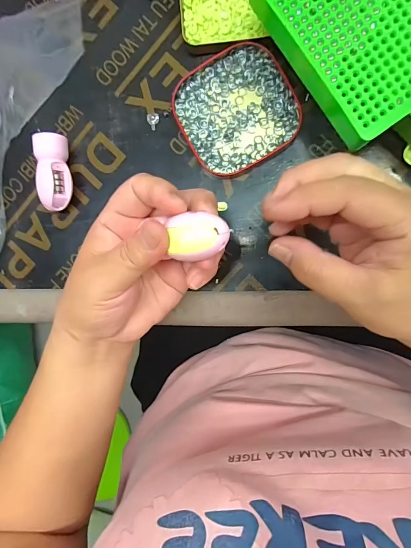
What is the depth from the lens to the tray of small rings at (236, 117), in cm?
30.5
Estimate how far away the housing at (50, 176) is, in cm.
32.1
